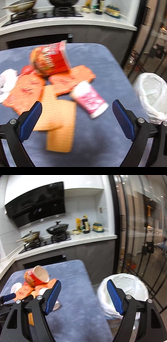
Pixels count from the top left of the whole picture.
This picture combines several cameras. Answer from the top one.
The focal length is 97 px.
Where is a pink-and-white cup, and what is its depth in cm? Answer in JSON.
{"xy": [90, 99], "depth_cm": 21.1}
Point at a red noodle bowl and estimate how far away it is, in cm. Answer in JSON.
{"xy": [51, 59], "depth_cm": 23.7}
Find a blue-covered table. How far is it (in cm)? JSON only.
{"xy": [96, 53], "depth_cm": 44.7}
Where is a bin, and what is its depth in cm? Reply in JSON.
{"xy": [154, 97], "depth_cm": 40.7}
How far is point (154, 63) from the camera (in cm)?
178.9
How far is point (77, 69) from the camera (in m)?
0.328
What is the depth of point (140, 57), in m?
0.824
